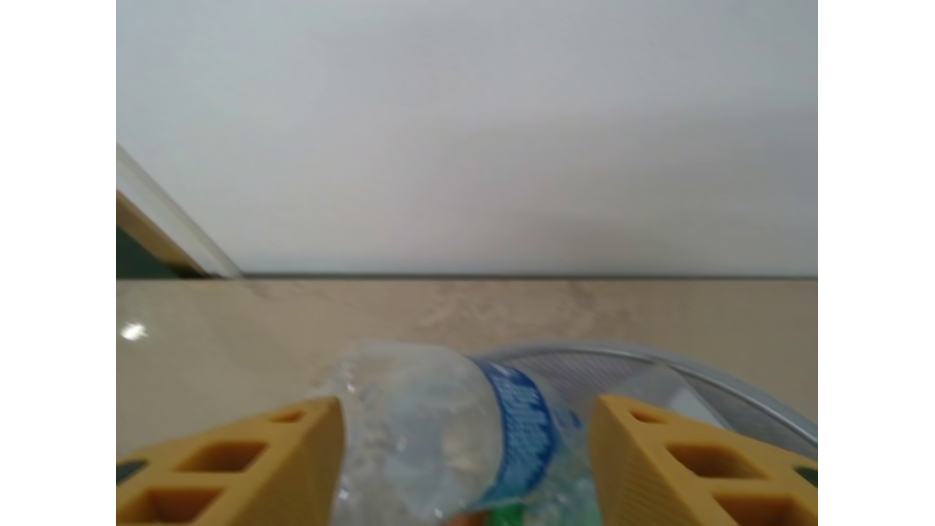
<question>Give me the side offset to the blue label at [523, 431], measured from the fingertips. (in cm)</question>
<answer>Right 2.0 centimetres</answer>
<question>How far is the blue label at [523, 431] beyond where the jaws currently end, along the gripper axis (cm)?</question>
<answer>Around 4.2 centimetres</answer>
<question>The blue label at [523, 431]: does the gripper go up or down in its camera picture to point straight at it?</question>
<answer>Down</answer>
